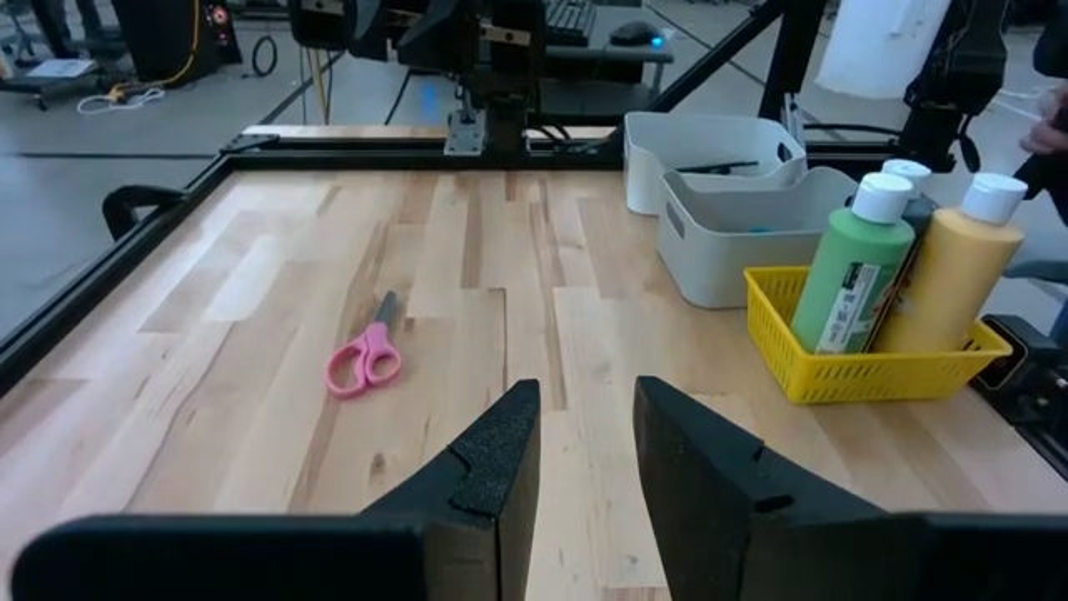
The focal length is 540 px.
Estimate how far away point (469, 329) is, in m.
0.463
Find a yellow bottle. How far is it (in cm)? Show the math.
Pixel: (948, 274)
Endpoints: (927, 351), (999, 176)
Apparent size = sqrt((999 - 927)^2 + (351 - 176)^2) = 189 px
Real size ≈ 12.0 cm
Depth = focal length * real size / apparent size = 540 * 12.0 / 189 = 34.3 cm
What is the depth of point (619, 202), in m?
0.674
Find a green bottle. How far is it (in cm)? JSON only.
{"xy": [851, 266], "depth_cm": 33.3}
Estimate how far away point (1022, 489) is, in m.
0.340
